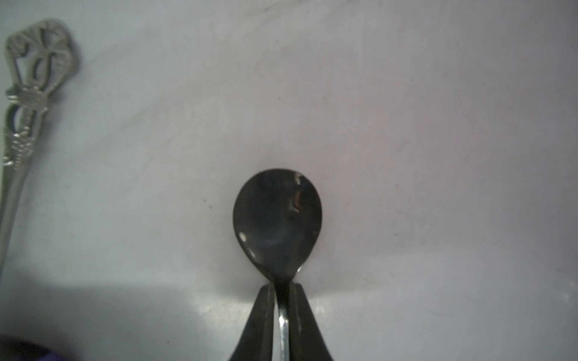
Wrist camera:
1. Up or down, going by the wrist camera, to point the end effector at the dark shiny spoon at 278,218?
To face the dark shiny spoon at 278,218 head-on, the arm should shift in its camera frame up.
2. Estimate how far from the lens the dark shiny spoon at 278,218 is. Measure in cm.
The dark shiny spoon at 278,218 lies at roughly 8.2 cm from the camera.
